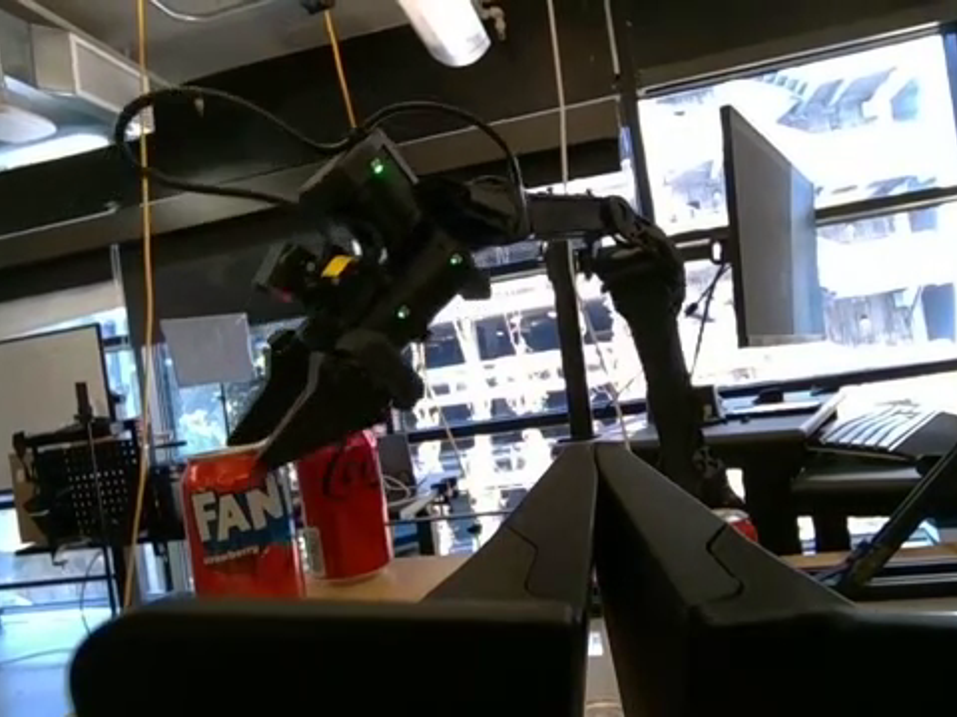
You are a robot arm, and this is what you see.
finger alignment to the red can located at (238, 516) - left: 17.8 centimeters, down: 16.5 centimeters
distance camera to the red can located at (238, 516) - 39.1 centimeters
